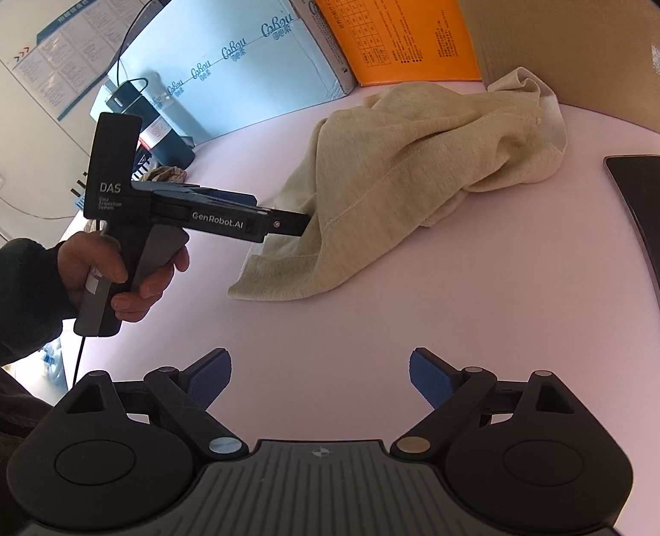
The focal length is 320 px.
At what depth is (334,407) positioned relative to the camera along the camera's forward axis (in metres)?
0.176

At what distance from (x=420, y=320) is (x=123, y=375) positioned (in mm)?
308

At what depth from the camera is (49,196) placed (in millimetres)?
1604

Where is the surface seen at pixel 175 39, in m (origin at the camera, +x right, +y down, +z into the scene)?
(-0.249, -0.379, 0.381)

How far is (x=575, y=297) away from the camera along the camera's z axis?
14.7 centimetres

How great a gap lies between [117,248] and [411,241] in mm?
214

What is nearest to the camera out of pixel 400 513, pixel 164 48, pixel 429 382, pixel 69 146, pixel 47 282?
pixel 400 513

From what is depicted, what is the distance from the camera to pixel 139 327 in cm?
31.9

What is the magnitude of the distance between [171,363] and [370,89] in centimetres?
42.5

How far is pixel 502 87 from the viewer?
257 millimetres

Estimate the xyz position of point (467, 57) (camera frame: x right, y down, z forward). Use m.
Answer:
(0.163, -0.247, 0.290)

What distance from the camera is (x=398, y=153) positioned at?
0.702 ft

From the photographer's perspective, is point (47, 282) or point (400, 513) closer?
point (400, 513)

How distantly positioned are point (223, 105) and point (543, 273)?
1.795ft

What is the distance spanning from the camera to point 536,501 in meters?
0.034

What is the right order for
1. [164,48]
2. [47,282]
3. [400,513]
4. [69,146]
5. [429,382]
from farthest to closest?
[69,146] → [164,48] → [47,282] → [429,382] → [400,513]

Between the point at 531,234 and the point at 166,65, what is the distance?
603 mm

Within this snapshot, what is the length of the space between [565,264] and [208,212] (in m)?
0.238

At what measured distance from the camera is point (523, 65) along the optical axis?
9.03 inches

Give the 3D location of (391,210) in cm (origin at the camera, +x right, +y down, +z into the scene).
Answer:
(4.3, -4.1, 22.2)

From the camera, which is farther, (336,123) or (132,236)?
(336,123)

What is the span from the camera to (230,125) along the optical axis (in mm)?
542

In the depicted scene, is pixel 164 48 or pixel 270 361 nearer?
pixel 270 361
